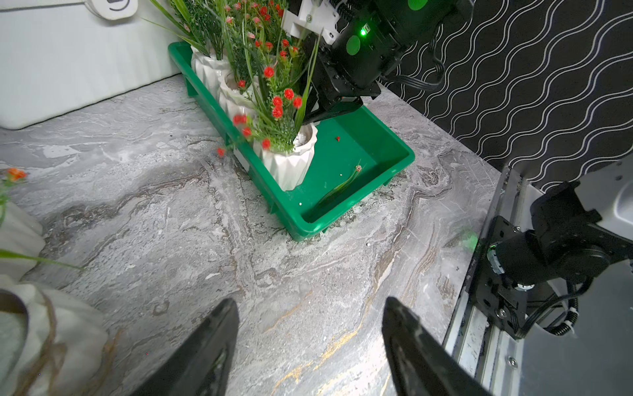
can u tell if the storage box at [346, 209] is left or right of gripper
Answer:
Right
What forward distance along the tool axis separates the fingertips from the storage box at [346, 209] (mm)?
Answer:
165 millimetres
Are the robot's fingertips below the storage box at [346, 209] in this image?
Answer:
Yes
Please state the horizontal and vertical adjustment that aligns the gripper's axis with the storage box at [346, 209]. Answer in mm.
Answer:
Right: 41 millimetres; down: 54 millimetres
